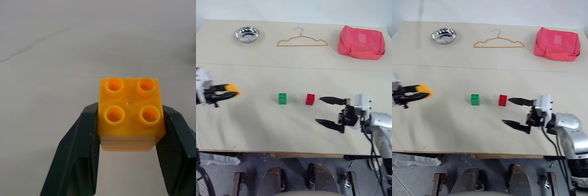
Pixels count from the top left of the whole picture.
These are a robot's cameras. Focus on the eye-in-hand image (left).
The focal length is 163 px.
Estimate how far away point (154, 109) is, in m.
0.079
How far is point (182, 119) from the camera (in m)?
0.075
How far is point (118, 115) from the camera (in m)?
0.081
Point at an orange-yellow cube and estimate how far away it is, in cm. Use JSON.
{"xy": [130, 111], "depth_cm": 8.1}
